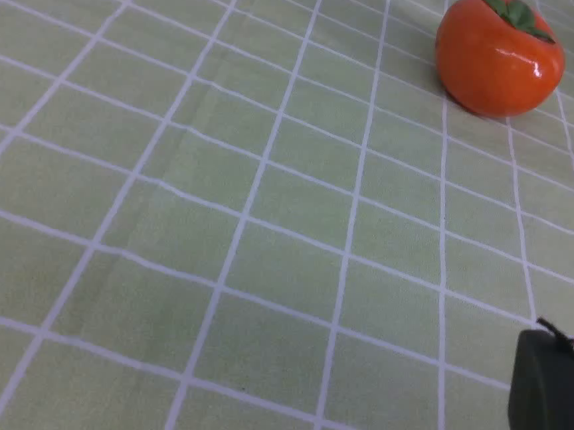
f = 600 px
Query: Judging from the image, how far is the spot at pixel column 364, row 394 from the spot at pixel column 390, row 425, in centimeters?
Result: around 1.4 cm
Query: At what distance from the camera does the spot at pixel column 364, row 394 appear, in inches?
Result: around 8.4 in
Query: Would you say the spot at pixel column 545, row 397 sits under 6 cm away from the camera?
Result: no
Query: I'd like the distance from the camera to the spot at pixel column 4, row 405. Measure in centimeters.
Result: around 17.7 cm
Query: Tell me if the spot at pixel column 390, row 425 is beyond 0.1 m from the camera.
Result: yes
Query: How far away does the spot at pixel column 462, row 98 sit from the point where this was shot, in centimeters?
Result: around 36.0 cm
